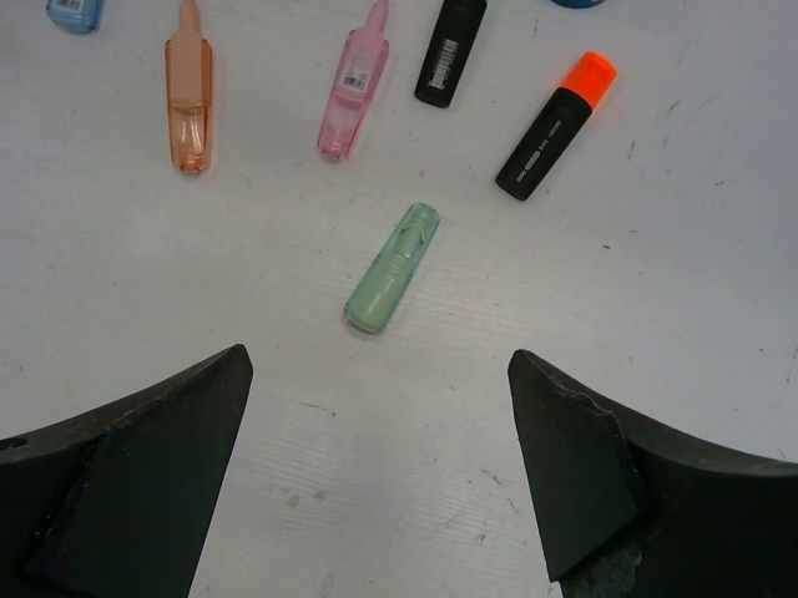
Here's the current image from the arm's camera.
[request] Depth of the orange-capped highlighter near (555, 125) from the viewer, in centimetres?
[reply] 30.3cm
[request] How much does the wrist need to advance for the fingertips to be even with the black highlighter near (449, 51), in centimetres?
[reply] 23.5cm
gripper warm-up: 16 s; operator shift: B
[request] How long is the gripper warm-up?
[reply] The gripper warm-up is 16 s.
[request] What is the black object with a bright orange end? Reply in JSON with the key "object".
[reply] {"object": "highlighter"}
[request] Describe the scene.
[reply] Several highlighters or markers in different colours lie scattered on a pale, scuffed surface. Two dark gripper fingers reach in from the bottom corners, and a few items are cut off by the top edge.
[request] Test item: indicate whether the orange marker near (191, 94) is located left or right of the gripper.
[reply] left
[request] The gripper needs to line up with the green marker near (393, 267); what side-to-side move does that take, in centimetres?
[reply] right: 0.2cm
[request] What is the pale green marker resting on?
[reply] The pale green marker is resting on a light grey, scuffed surface.
